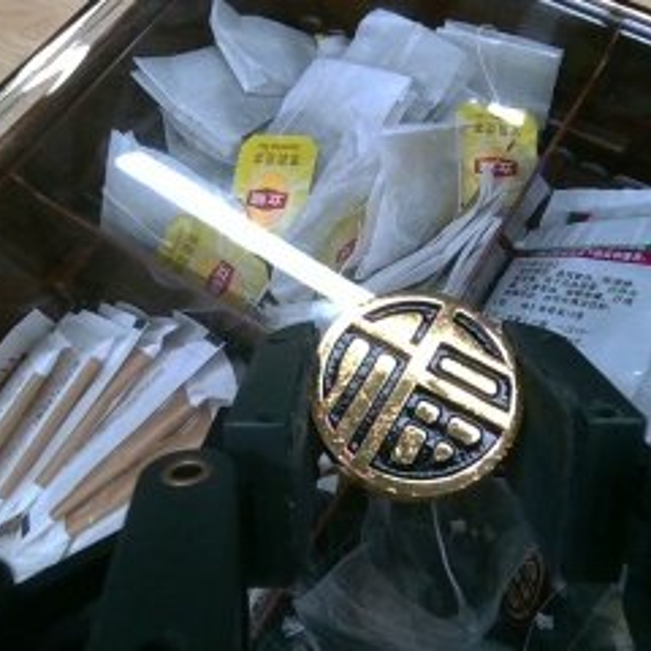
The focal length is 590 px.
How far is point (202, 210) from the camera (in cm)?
16.7
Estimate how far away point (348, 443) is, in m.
0.09
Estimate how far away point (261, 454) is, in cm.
7.1
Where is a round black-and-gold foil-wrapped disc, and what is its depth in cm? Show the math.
Position in the image: (413, 389)
Edges: (316, 397), (519, 397)
Apparent span = 519 − 316 = 203 px
Real span ≈ 3.0 cm
Distance = focal length × real span ÷ apparent span = 590 × 3.0 ÷ 203 = 8.7 cm
